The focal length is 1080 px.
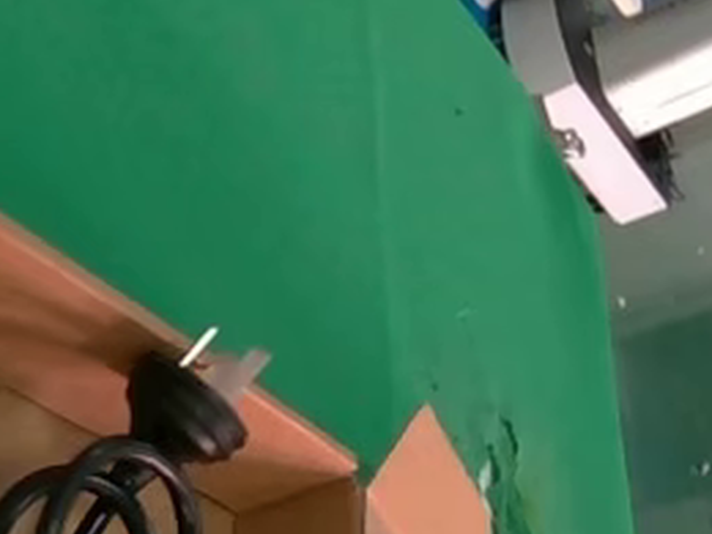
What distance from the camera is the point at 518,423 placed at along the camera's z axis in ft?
2.094

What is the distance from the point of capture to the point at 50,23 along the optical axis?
389mm

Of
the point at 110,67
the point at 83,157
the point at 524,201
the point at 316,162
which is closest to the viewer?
the point at 83,157

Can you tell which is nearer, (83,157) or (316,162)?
(83,157)

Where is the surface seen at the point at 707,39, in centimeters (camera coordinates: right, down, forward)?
(85.4, -55.7, 290.7)

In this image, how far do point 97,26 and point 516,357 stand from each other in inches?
14.07

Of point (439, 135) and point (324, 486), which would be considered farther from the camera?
point (439, 135)

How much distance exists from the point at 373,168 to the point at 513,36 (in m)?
2.431

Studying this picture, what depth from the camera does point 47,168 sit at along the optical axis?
1.176 ft

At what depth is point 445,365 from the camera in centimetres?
58.1

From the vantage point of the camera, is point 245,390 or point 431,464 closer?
point 245,390

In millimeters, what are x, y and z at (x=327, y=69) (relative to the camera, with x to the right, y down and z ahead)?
(-17, -104, 585)

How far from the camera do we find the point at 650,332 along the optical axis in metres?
3.948

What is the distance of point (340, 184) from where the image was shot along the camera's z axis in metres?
0.550

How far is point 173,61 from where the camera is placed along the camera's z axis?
0.454 meters

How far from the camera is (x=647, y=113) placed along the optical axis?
3.052 meters

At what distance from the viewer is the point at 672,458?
3.683 m

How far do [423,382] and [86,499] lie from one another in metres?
0.284

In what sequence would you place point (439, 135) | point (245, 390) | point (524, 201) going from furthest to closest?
point (524, 201), point (439, 135), point (245, 390)

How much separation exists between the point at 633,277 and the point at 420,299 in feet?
11.682

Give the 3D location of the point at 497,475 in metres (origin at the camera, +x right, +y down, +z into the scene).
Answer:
(0.074, 0.112, 0.591)

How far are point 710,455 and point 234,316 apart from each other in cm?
391.3

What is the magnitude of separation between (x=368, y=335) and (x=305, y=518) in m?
0.167
